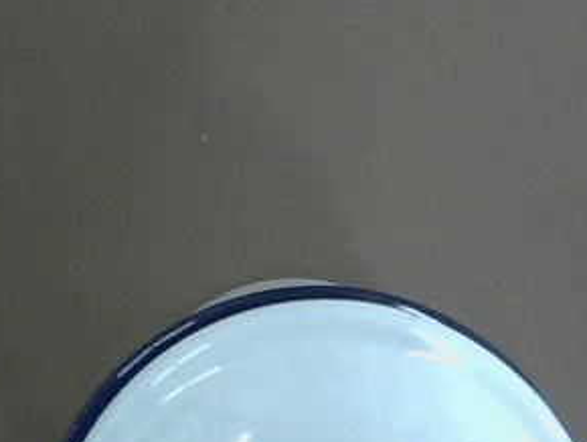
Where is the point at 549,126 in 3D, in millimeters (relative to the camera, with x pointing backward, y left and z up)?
(-285, -77, 28)

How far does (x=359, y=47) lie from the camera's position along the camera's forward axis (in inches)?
11.08

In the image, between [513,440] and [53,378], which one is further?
[53,378]

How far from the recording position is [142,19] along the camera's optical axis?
27.8 centimetres

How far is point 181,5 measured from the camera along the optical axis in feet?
0.913

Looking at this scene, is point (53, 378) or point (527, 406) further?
point (53, 378)

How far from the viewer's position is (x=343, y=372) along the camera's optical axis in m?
0.177

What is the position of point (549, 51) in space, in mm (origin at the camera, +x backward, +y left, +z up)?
(-284, -77, 51)

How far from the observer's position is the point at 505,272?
11.23 inches

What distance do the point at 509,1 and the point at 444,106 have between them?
0.038m

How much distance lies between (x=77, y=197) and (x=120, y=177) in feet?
0.046

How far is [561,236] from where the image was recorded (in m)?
0.286

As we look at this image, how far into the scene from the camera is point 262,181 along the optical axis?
0.921ft

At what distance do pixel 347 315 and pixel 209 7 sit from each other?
134 millimetres

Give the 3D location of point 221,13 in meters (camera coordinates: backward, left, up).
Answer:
(-0.279, 0.022, 0.062)

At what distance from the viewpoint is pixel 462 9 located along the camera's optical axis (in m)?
0.283

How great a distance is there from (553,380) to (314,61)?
0.119 meters

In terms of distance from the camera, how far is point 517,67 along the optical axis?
0.932 ft

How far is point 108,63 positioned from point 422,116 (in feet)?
0.312

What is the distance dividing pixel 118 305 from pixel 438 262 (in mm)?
96

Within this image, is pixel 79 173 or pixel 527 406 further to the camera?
pixel 79 173
